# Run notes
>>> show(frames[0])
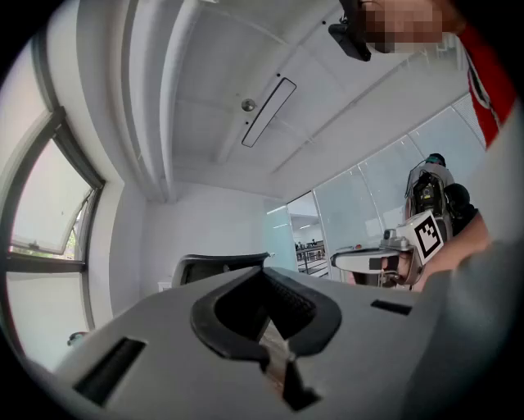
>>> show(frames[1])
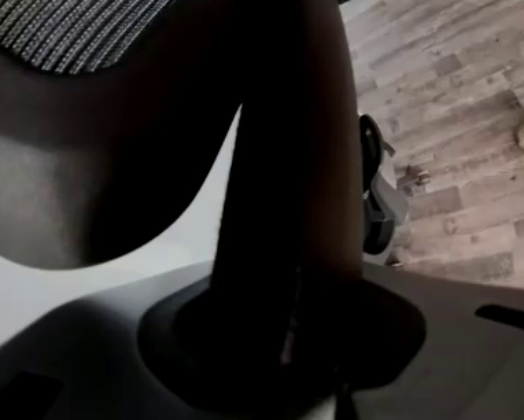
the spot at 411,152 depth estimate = 0.77 metres
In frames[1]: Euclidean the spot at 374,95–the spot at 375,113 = 0.11 metres
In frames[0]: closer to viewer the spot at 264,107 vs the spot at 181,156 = the spot at 264,107
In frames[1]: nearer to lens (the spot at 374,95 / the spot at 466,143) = the spot at 466,143
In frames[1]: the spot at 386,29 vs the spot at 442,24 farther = the spot at 386,29
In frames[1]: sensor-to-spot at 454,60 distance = 0.55 metres
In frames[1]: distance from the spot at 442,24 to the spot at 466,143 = 0.68 metres
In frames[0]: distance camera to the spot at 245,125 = 2.29 metres
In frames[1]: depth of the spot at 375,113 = 0.89 metres
